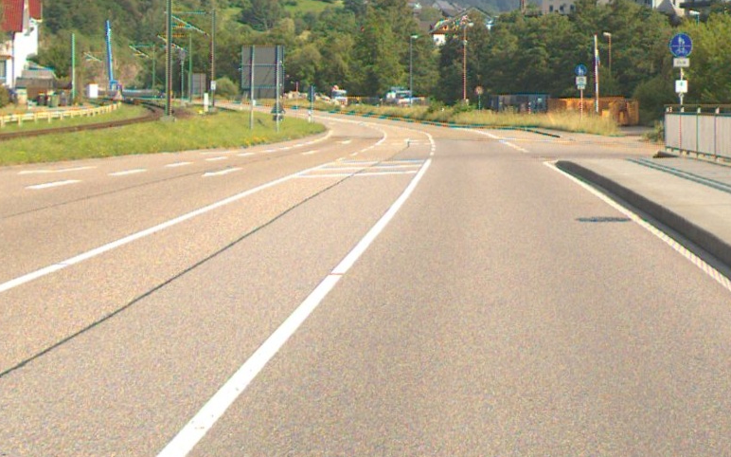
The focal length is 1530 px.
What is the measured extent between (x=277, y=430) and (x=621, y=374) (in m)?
2.20

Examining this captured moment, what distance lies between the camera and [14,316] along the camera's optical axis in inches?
431

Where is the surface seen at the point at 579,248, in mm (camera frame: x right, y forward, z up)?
(2241, 16065, -212)

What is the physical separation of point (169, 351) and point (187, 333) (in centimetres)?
82

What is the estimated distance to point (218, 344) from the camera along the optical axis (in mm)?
9728

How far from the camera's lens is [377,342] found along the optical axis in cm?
969

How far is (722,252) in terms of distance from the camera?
14.9 meters

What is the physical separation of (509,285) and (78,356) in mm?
4443

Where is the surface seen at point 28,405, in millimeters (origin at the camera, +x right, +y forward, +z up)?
(-1643, 7900, -819)

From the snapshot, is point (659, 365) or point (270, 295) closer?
point (659, 365)

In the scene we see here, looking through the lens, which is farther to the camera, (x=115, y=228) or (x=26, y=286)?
(x=115, y=228)

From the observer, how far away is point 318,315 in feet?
36.2

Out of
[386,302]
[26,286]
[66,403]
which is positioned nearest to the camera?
[66,403]

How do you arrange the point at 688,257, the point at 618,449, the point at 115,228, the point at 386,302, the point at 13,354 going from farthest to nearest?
the point at 115,228
the point at 688,257
the point at 386,302
the point at 13,354
the point at 618,449

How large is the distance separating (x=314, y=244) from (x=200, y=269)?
8.80ft

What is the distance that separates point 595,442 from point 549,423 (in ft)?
1.68

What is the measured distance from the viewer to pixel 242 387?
8.25 m

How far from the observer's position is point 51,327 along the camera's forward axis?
34.7 ft

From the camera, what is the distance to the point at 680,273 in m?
13.6

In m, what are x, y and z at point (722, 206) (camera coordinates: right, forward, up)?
(4.55, 19.29, 0.25)

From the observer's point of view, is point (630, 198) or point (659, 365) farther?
point (630, 198)

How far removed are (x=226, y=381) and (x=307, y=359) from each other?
0.77 meters

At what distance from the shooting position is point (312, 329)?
10349 mm
